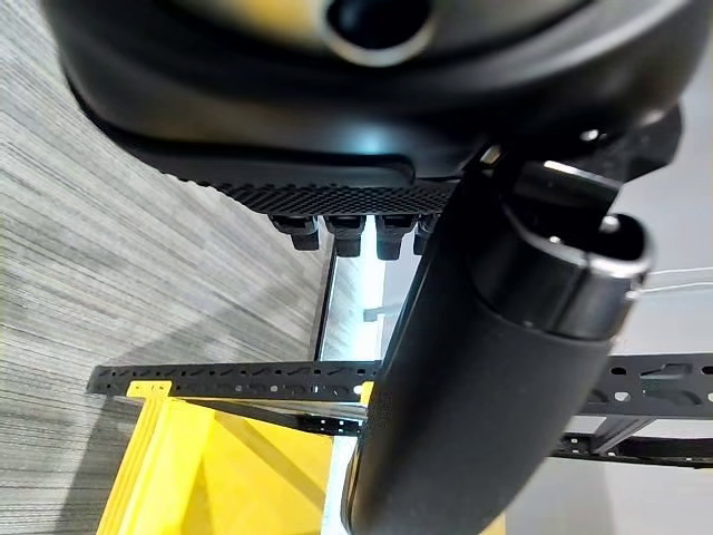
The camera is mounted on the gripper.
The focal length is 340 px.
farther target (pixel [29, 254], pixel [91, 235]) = pixel [91, 235]
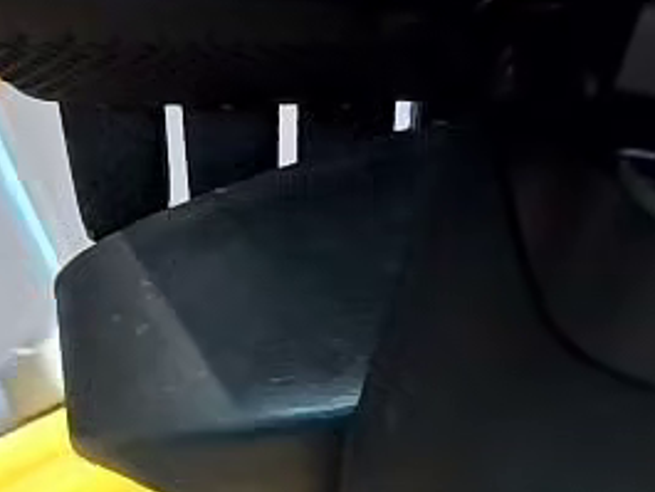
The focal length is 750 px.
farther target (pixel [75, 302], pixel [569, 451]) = pixel [75, 302]
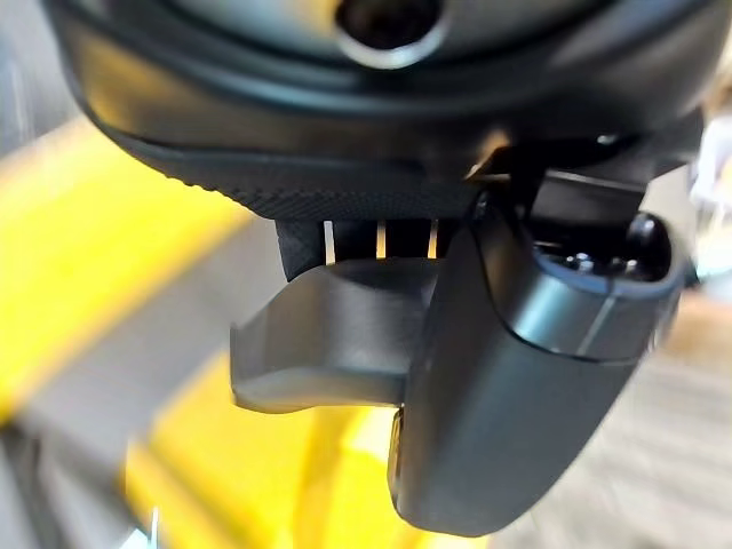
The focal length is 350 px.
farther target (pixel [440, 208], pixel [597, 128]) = pixel [440, 208]
